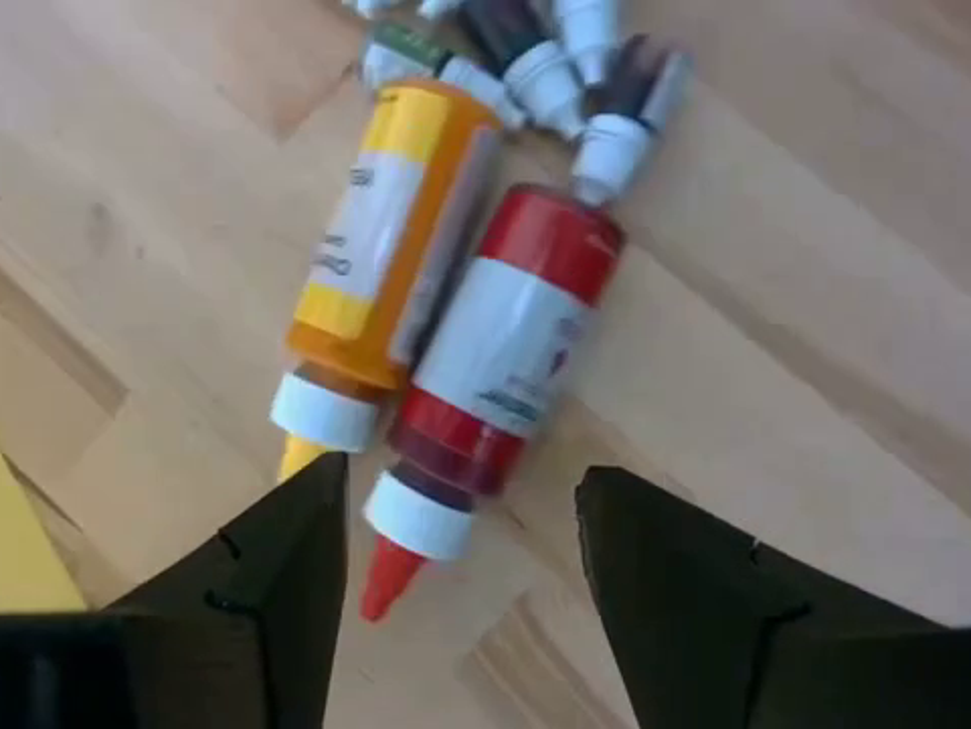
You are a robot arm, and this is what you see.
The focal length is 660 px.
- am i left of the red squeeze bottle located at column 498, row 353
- Yes
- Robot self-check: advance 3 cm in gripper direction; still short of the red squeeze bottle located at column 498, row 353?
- Yes
